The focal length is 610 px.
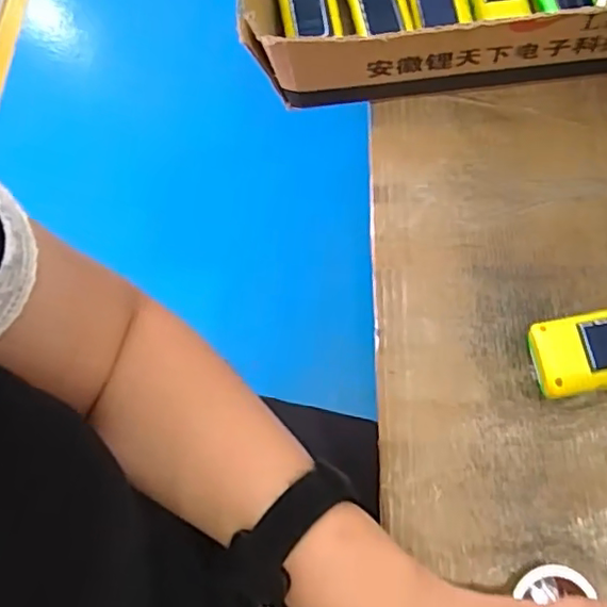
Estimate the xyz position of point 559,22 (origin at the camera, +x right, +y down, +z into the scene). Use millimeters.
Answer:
(173, -188, 368)

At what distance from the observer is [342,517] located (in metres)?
0.309

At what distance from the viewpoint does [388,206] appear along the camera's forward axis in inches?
16.59

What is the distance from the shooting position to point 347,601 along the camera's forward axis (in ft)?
0.950

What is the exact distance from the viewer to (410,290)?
401mm

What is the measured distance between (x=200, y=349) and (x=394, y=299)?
0.124 meters

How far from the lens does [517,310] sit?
38.5 cm

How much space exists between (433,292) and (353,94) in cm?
16.1

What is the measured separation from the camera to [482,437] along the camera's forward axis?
1.200ft

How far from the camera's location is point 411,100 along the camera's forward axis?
447mm

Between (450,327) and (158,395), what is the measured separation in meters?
0.177

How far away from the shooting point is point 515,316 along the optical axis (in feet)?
1.259

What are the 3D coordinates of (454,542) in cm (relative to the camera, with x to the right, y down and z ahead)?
(8.5, 12.5, 35.0)

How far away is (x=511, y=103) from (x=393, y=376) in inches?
8.87

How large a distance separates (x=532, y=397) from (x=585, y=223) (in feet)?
0.416

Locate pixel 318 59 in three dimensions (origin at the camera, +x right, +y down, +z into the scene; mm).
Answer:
(12, -167, 393)

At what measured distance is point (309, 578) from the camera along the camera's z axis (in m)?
0.297
